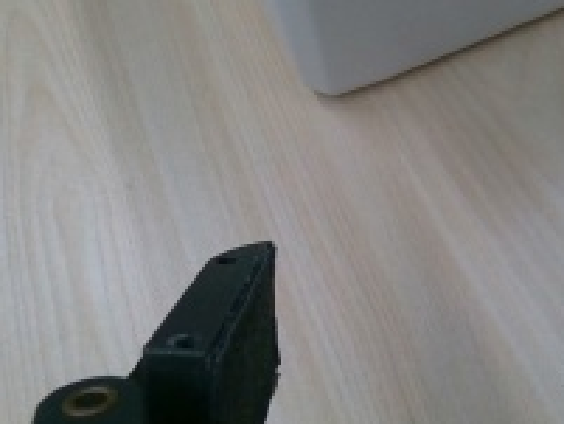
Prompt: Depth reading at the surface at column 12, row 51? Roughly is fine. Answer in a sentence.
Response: The surface at column 12, row 51 is at a depth of 0.27 metres.

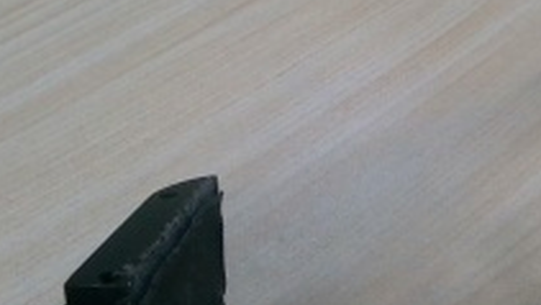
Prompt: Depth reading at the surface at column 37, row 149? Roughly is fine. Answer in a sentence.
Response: The surface at column 37, row 149 is at a depth of 0.15 metres.

